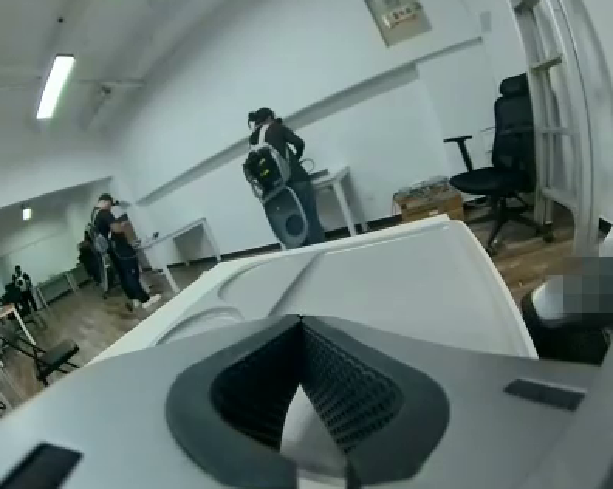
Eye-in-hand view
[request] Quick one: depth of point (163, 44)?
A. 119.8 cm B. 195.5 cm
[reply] B
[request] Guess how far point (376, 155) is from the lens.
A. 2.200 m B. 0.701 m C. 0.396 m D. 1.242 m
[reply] A
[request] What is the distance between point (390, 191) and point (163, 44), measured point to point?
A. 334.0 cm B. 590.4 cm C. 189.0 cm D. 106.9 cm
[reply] A
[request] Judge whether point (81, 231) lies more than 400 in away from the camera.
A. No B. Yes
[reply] A
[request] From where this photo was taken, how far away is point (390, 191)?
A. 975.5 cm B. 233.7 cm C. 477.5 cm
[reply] B
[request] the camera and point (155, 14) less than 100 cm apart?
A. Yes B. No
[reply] B
